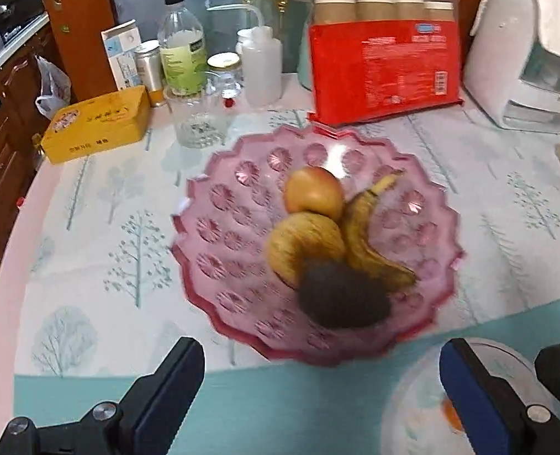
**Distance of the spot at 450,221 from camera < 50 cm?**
Yes

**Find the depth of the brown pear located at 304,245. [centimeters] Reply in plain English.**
The camera sees the brown pear located at 304,245 at a depth of 30.2 cm.

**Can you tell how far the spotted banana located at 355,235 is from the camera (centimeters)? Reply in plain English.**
Looking through the camera, the spotted banana located at 355,235 is about 33.6 cm away.

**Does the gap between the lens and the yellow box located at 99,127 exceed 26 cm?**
Yes

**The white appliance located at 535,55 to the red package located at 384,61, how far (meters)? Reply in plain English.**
Going straight from the white appliance located at 535,55 to the red package located at 384,61 covers 0.261 m.

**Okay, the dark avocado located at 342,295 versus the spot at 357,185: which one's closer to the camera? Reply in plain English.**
The nearer to the camera, of the dark avocado located at 342,295 and the spot at 357,185, is the dark avocado located at 342,295.

